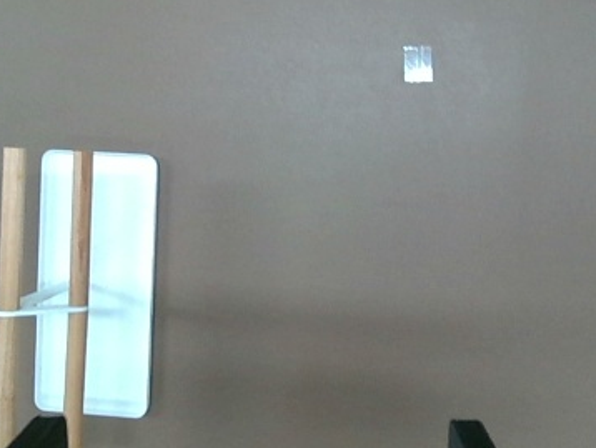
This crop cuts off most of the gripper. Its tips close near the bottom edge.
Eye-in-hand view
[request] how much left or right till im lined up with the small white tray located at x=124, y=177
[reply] That's 0.149 metres to the left.
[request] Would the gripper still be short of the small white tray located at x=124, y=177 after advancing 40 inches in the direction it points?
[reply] no
